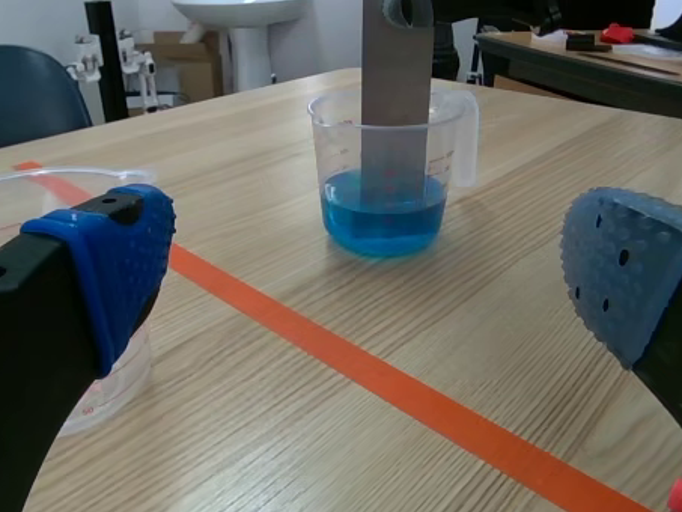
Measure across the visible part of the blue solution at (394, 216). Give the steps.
Actual span: about 7.4 cm
Edge pixels: (322, 209), (442, 221)
Span in the image = sqrt((442 - 322)^2 + (221 - 209)^2) = 121 px
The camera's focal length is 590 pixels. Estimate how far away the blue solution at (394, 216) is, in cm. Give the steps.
Depth = focal length * actual span / span in the image = 590 * 7.4 / 121 = 36.1 cm
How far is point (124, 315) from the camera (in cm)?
10.4
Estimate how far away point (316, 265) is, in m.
0.357
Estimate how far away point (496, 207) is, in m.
0.434
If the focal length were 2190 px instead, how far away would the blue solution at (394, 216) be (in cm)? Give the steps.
Depth = focal length * actual span / span in the image = 2190 * 7.4 / 121 = 133.9 cm
